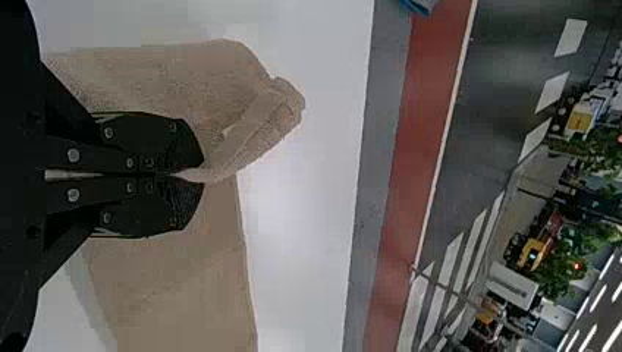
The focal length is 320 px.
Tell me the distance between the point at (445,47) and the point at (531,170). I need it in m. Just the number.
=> 5.39
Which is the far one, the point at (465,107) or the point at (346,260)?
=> point at (465,107)
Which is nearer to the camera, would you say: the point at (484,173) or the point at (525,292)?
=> point at (484,173)
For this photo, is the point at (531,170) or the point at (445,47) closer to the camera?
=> point at (445,47)
